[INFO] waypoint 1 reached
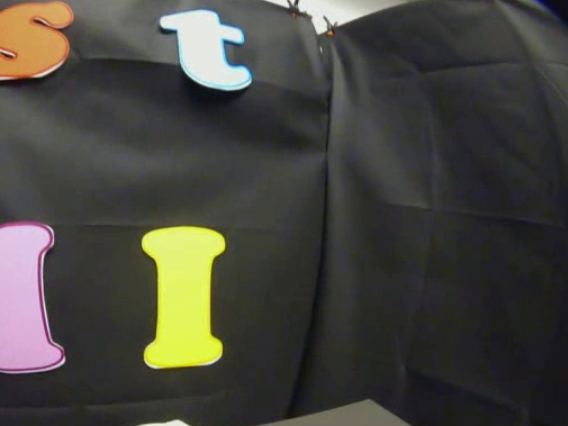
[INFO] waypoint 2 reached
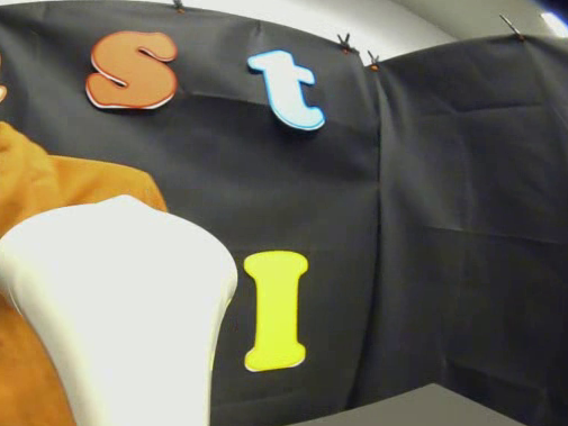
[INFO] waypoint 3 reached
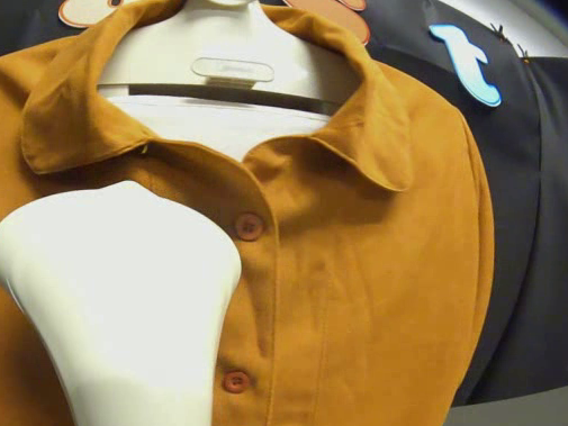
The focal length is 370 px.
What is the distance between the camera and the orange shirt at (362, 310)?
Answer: Around 209 mm.
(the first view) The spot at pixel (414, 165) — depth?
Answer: Around 866 mm.
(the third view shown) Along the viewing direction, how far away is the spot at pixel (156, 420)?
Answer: Around 75 mm.
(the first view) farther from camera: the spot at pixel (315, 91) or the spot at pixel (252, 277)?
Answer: The spot at pixel (315, 91).
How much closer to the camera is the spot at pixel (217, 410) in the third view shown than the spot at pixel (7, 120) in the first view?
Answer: 358 mm.
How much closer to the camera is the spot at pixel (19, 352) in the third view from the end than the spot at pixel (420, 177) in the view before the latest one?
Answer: 605 mm.
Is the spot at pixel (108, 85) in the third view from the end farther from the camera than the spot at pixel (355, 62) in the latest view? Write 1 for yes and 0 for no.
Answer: 1
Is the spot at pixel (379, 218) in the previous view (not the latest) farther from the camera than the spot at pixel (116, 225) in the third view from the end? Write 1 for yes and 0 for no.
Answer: 1
